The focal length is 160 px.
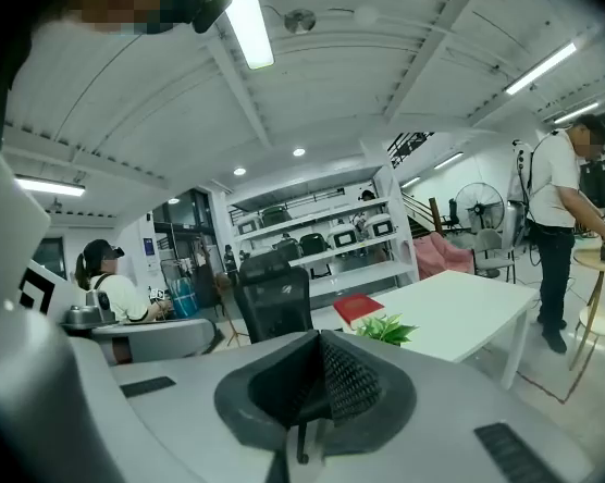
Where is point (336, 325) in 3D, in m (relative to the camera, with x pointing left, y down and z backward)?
(-0.383, 0.975, -1.716)

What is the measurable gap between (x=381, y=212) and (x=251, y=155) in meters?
2.093

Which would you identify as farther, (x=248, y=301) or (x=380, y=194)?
(x=380, y=194)

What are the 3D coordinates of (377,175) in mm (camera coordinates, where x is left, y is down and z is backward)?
(-1041, -952, -2099)

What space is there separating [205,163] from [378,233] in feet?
9.064

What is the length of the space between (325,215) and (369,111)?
188.9 centimetres

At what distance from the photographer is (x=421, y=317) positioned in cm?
52.4

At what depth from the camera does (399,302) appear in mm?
698

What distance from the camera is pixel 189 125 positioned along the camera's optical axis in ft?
5.113

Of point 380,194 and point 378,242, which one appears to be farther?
point 380,194

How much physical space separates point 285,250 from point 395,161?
5.862m

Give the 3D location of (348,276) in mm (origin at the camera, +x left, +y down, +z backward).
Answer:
(-580, 447, -1970)

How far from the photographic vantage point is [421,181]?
4725mm

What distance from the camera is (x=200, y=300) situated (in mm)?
2008

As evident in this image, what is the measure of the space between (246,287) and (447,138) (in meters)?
5.023

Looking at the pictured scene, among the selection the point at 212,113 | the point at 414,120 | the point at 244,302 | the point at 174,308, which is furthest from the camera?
the point at 174,308

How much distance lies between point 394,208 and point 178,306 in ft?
15.276

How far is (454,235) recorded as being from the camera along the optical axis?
3.726 metres

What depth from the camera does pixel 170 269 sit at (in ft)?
13.418

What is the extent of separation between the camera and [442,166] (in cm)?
373.5

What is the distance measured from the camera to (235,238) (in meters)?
1.733

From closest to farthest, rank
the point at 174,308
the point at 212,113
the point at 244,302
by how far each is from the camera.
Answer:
the point at 244,302 < the point at 212,113 < the point at 174,308

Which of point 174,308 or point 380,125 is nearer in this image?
point 380,125
